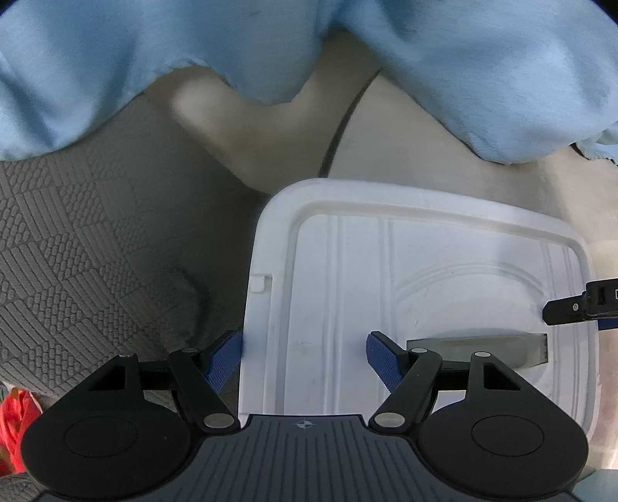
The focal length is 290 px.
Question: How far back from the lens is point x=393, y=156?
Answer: 223 millimeters

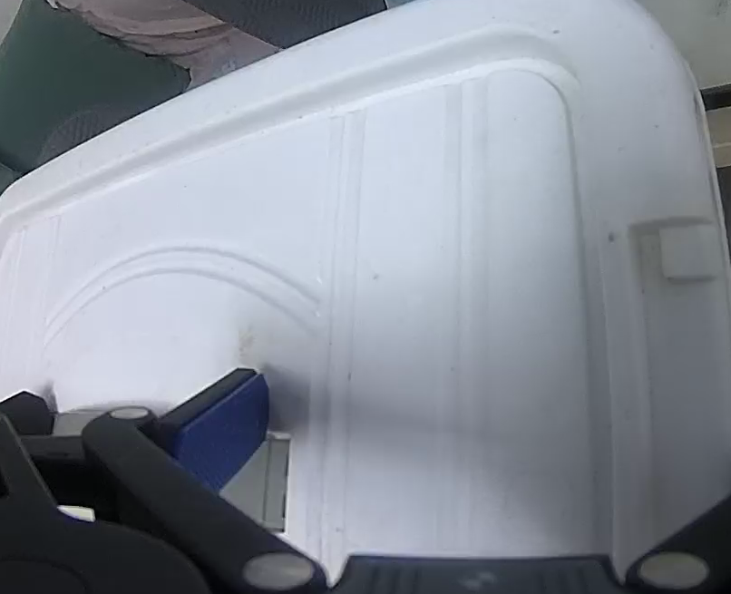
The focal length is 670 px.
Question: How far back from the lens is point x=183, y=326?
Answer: 175 millimeters

